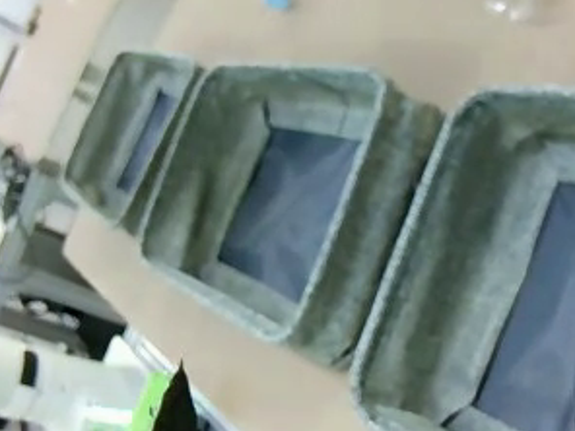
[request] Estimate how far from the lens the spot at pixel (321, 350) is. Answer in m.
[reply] 0.527 m or so.
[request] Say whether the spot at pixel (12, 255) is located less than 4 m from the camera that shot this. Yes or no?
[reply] yes
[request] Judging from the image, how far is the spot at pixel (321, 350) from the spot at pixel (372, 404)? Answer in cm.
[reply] Around 10.6 cm, point to point.
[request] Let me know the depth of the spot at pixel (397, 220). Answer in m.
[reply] Roughly 0.526 m from the viewpoint.
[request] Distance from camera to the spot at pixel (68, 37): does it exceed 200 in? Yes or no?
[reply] no
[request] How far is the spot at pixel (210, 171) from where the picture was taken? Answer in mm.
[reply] The camera is 759 mm from the spot at pixel (210, 171).
